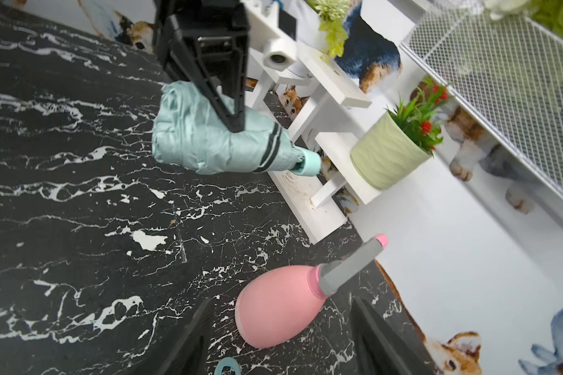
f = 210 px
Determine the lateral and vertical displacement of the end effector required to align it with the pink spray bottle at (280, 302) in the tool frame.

The gripper should go 0.004 meters to the left and 0.118 meters down.

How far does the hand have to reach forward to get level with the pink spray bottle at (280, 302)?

About 0.092 meters, forward only.

